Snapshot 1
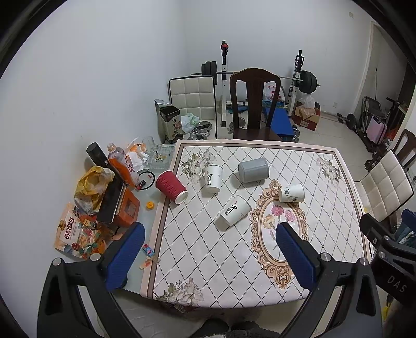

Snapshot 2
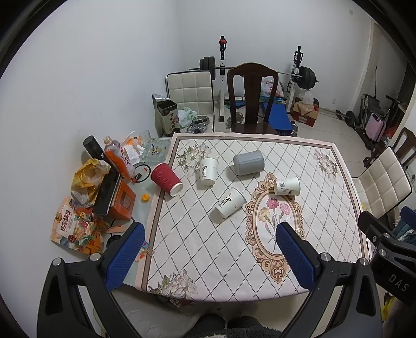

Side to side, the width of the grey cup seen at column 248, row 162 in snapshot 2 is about 8.3 centimeters.
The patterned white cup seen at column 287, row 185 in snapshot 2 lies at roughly 52.3 centimeters from the camera.
